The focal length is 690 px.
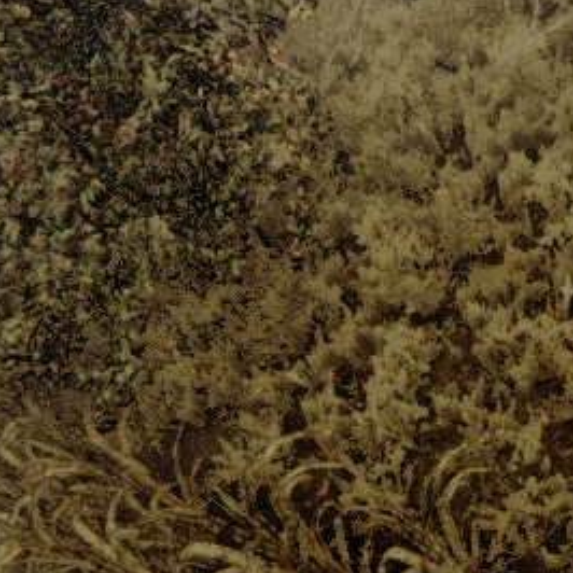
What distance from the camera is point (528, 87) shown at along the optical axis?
6.18 metres

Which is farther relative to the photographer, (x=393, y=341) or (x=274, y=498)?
(x=393, y=341)

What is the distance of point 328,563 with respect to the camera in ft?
12.5

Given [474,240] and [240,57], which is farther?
[474,240]

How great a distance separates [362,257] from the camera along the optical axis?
20.0 ft

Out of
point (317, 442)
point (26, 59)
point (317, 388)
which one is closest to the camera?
point (26, 59)

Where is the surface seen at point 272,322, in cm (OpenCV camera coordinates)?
(-7, 30, 555)

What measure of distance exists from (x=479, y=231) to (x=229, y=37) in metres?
2.33

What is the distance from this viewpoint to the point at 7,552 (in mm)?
3838

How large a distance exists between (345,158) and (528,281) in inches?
112

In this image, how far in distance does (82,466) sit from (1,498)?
1.52ft

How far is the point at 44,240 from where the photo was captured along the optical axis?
5.08 metres

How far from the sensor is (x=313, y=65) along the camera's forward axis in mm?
8460

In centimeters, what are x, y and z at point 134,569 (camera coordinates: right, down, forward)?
(-86, 166, 412)

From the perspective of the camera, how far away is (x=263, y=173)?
5675mm

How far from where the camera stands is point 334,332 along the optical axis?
18.4ft

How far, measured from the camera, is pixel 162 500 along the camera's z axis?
4855mm

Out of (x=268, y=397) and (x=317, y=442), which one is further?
(x=268, y=397)

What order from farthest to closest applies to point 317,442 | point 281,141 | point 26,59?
1. point 281,141
2. point 317,442
3. point 26,59

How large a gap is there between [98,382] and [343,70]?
15.2 ft

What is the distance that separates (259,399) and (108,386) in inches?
45.6

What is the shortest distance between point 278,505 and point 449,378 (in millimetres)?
2115

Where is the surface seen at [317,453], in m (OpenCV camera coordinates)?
(0.26, 1.31, 5.31)
